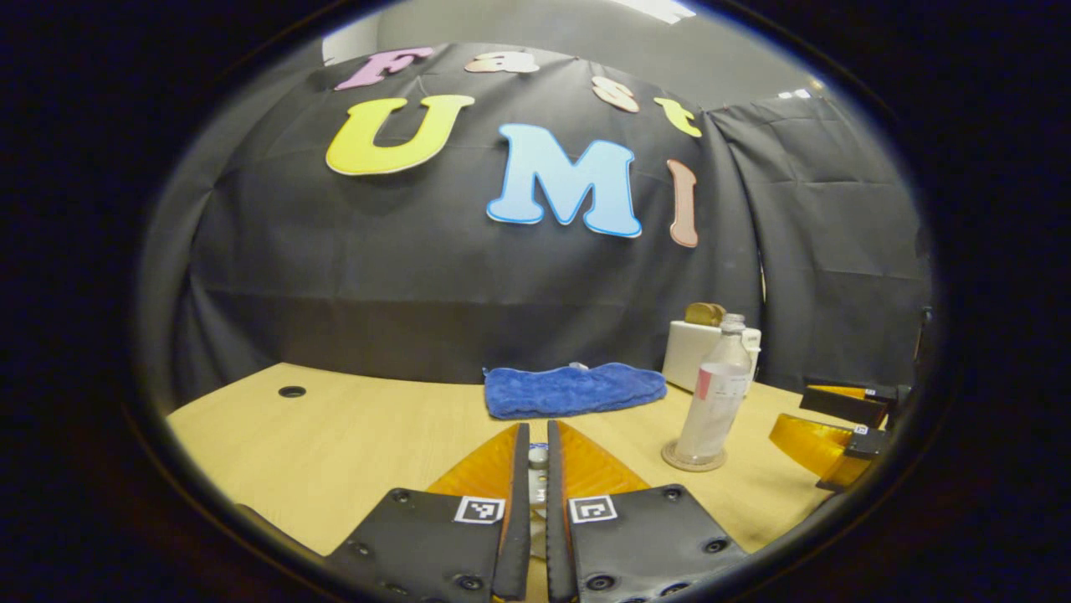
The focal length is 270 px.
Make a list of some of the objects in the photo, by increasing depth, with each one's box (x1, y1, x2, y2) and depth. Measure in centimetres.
clear plastic bottle: [662, 314, 751, 472], 22.3 cm
yellow letter U: [326, 95, 474, 175], 40.2 cm
blue towel: [485, 363, 667, 419], 48.5 cm
blue letter M: [487, 124, 641, 238], 56.7 cm
brown letter I: [667, 159, 699, 248], 66.7 cm

